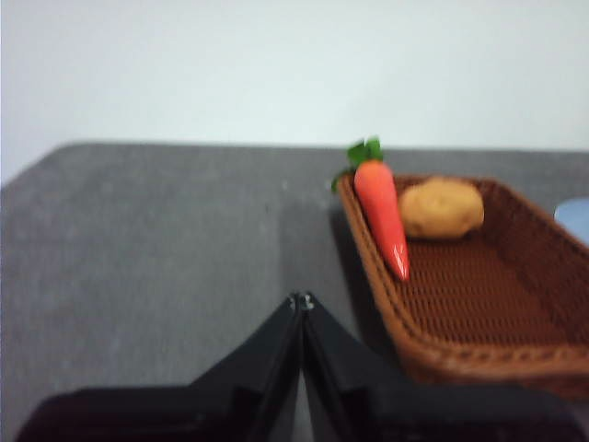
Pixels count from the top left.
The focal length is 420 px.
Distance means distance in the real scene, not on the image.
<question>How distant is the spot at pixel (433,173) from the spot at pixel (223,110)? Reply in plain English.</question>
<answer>Approximately 364 millimeters.</answer>
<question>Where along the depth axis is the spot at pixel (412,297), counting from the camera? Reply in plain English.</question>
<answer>Approximately 354 millimeters.</answer>
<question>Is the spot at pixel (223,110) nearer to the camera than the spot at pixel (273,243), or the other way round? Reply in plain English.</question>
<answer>That's the spot at pixel (273,243).</answer>
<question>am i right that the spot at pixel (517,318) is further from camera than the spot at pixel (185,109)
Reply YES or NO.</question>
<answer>NO</answer>
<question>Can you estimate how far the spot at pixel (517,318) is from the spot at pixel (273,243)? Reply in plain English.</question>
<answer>~232 millimeters</answer>
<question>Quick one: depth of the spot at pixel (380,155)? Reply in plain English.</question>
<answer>Roughly 486 millimeters.</answer>
